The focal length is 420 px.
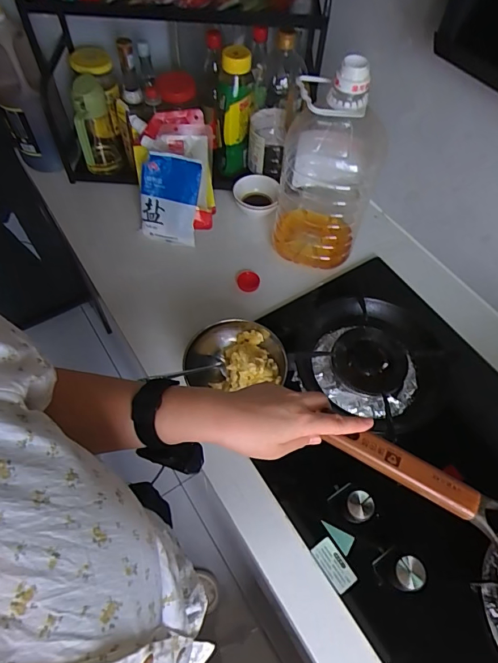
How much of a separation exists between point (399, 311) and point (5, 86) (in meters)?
0.855

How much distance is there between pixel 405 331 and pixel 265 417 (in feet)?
1.282

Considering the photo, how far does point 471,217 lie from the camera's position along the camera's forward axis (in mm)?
813

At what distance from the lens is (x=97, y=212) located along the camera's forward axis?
104.8cm

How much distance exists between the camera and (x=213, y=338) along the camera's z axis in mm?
679

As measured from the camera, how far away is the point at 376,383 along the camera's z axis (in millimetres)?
688

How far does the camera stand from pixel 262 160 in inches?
35.34

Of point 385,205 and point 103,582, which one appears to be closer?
point 103,582

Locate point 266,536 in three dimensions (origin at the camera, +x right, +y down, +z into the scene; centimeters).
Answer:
(2.4, 28.0, 57.5)

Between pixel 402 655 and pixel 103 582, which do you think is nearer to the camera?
pixel 103 582

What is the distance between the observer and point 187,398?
409 millimetres

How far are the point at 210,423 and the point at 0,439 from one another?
0.197 m

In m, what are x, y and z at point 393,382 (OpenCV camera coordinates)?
(0.236, 0.083, 0.687)

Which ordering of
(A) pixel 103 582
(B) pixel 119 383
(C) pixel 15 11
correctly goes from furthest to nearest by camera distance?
1. (C) pixel 15 11
2. (B) pixel 119 383
3. (A) pixel 103 582

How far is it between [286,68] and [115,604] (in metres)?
0.841

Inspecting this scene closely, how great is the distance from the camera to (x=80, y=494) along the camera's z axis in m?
0.249

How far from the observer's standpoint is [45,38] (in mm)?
936

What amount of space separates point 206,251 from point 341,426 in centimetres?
76.5

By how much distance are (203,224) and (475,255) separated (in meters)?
0.541

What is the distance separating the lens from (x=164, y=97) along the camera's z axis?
2.965 feet

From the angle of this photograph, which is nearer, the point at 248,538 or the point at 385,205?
the point at 248,538

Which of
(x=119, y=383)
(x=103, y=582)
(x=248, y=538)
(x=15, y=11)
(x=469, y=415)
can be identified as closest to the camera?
(x=103, y=582)

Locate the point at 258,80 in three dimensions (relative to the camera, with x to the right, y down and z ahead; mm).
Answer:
(20, -511, 854)
